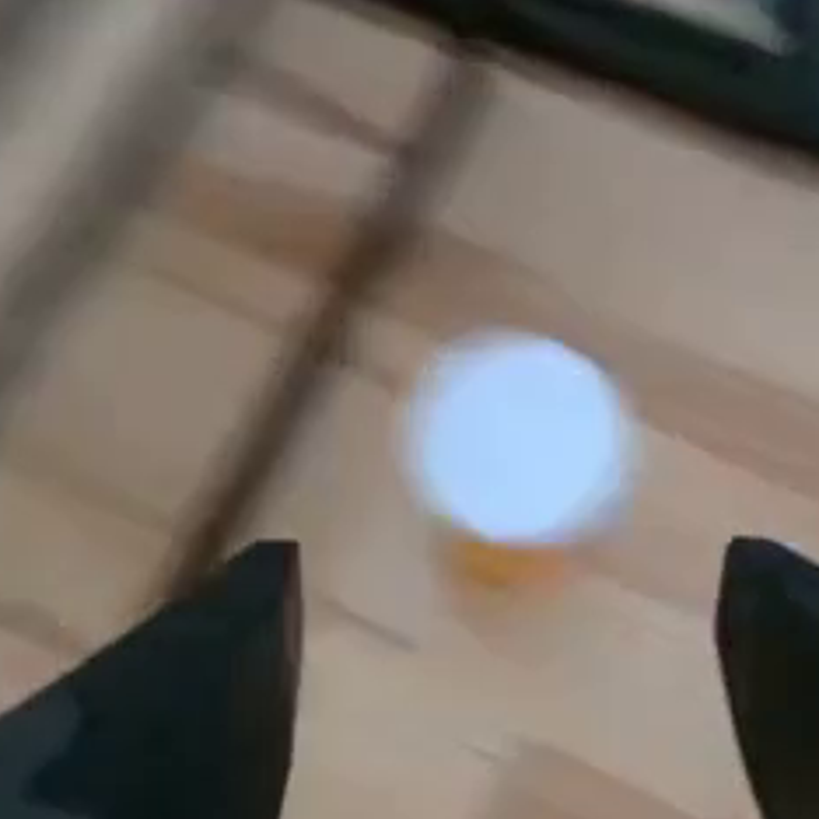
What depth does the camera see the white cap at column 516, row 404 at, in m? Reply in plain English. Measured from the camera, the white cap at column 516, row 404 is 0.241 m away.
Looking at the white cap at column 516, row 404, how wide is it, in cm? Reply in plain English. Side to side, the width of the white cap at column 516, row 404 is about 4.6 cm.
